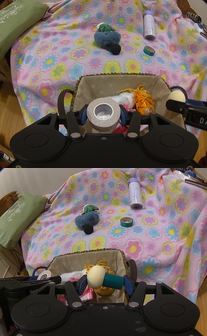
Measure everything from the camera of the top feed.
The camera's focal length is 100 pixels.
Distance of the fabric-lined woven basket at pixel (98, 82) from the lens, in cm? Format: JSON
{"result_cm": 24.9}

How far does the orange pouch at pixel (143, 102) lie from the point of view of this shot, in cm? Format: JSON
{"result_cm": 21.1}

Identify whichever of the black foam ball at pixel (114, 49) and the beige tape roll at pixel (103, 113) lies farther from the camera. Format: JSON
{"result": "black foam ball"}

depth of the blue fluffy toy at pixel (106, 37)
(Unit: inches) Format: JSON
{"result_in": 12.6}

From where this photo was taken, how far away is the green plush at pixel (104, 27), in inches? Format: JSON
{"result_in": 15.2}

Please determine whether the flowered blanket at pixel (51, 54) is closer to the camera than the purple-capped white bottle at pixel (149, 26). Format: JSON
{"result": true}

